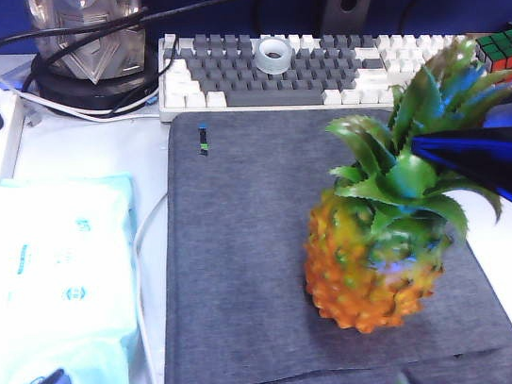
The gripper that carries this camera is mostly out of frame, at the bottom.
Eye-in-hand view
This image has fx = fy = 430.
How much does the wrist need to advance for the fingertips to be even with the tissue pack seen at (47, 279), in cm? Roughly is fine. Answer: The remaining forward travel before the fingers are even with the tissue pack seen at (47, 279) is 17 centimetres.
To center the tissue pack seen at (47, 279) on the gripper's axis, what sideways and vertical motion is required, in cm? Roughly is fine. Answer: The alignment correction needed for the tissue pack seen at (47, 279) in the tool frame is 15 centimetres to the left and 11 centimetres down.
